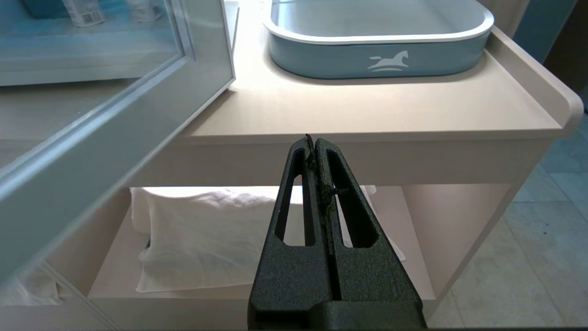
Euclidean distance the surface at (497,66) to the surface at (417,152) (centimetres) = 21.4
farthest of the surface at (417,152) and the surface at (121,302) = surface at (121,302)
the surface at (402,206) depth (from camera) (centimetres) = 92.5
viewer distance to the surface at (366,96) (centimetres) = 43.9
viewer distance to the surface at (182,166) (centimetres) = 42.0
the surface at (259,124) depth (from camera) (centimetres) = 39.9
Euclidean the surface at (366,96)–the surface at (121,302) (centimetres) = 75.2
